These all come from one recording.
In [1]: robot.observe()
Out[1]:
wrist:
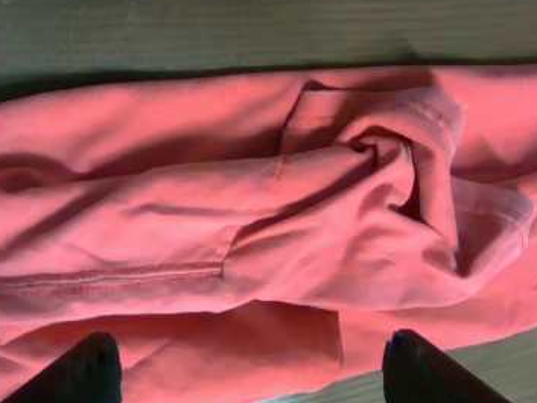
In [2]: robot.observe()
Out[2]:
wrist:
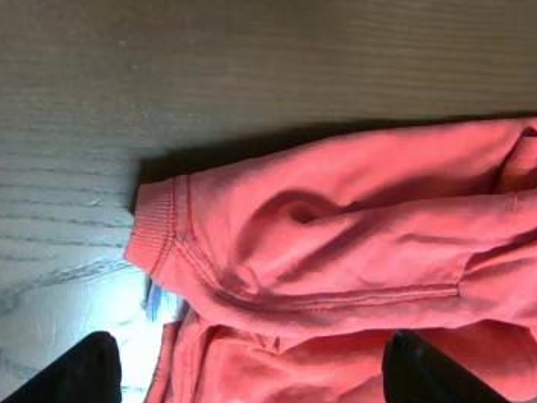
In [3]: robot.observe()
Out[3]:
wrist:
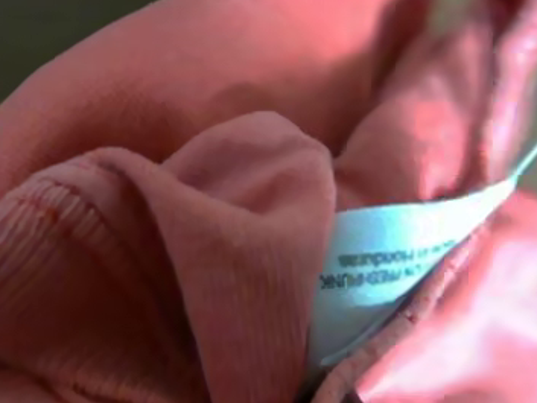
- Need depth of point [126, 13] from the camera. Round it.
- 0.15 m
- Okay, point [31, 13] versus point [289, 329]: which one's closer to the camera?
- point [289, 329]
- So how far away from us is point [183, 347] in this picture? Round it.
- 0.09 m
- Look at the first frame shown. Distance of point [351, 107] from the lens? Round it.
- 0.23 m
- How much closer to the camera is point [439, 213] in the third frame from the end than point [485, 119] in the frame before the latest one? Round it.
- 0.04 m
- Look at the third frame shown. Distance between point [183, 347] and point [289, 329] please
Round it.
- 0.02 m
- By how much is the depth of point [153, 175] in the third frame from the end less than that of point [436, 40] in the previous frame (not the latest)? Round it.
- 0.05 m
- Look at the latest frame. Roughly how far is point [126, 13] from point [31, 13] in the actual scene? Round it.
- 0.03 m
